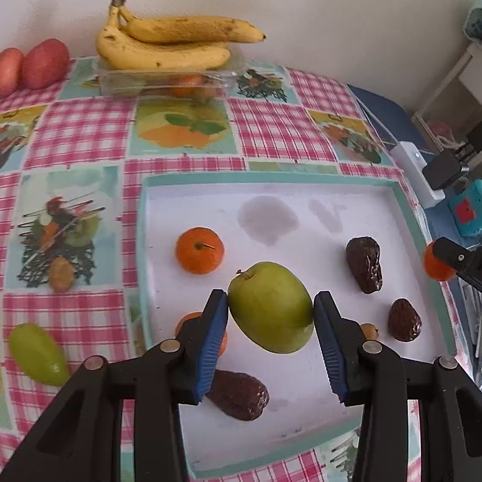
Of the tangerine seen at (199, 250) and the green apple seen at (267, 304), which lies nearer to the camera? The green apple
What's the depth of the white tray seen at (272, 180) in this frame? 25.0 centimeters
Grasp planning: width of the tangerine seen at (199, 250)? 3.8 centimeters
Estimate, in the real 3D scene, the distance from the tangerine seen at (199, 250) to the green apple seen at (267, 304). 9.5 centimeters
